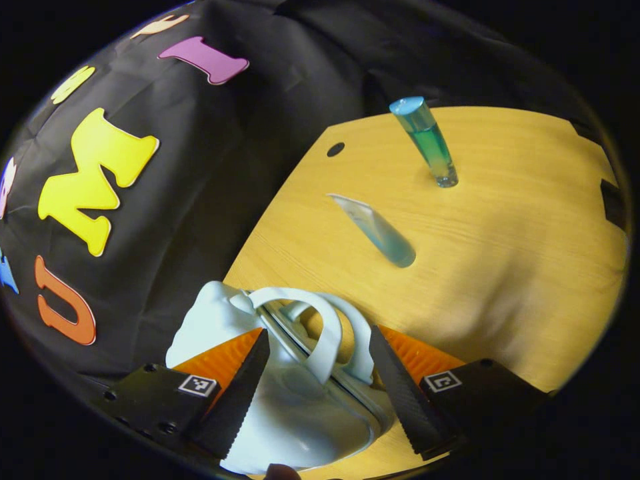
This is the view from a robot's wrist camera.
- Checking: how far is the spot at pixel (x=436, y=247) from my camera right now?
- Roughly 22.2 centimeters
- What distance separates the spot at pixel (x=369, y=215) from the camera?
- Roughly 15.5 centimeters
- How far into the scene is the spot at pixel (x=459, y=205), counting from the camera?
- Roughly 22.3 centimeters
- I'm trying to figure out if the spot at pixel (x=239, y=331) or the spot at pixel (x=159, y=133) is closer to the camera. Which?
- The spot at pixel (x=239, y=331)
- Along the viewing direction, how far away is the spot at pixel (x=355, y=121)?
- Roughly 49.6 centimeters
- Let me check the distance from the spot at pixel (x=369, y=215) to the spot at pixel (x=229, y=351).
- Roughly 14.4 centimeters
